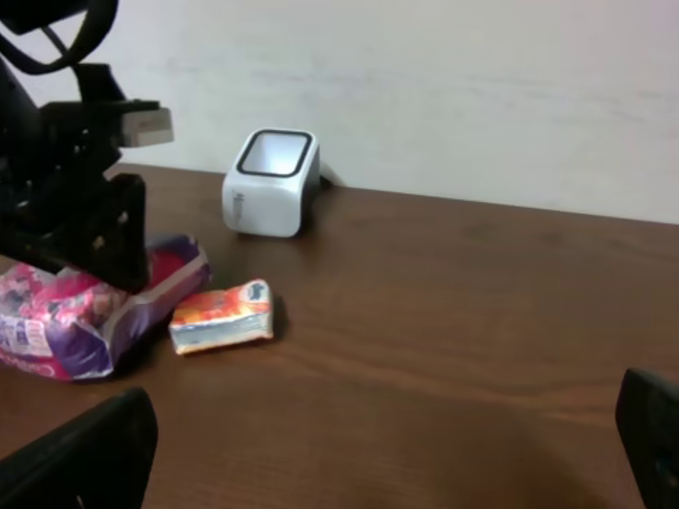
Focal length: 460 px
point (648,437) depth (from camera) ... 81 mm
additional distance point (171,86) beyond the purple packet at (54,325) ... 321 mm
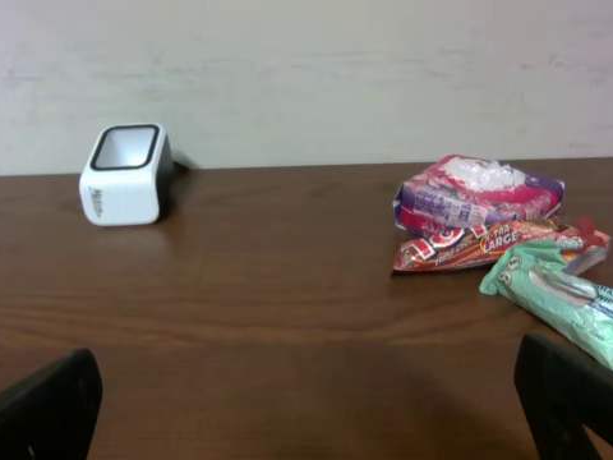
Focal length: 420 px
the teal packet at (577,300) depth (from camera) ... 289 mm
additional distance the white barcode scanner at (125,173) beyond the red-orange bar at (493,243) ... 103 mm
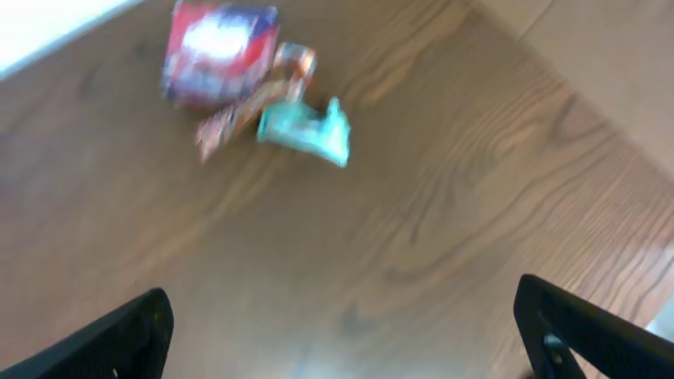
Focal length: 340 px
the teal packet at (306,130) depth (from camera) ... 415 mm
